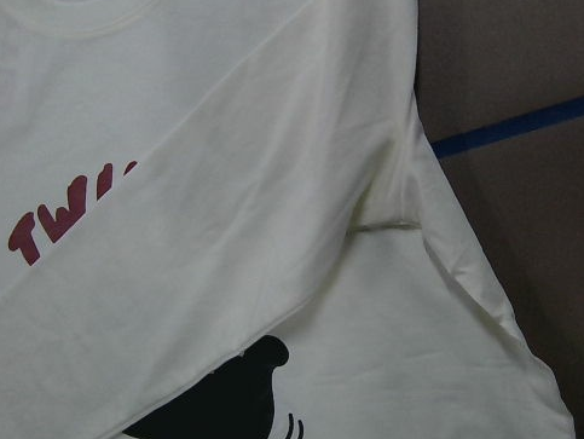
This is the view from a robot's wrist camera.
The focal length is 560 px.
Which object, the surface at [543, 104] or the surface at [27, 286], has more distance to the camera? Answer in a sentence.
The surface at [27, 286] is farther.
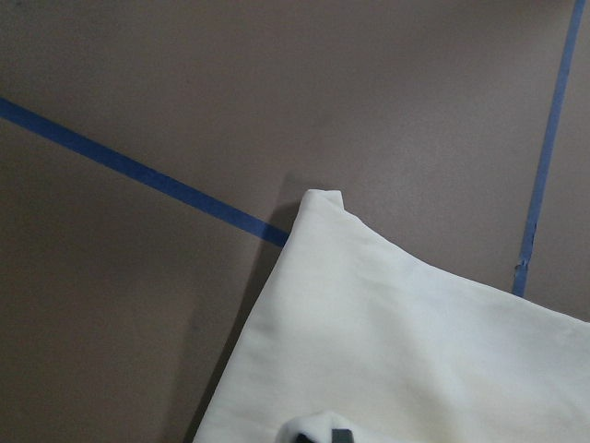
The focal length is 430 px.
Which object, the surface at [483, 350] or the surface at [330, 385], has more distance to the camera? Answer in a sentence.
The surface at [483, 350] is farther.
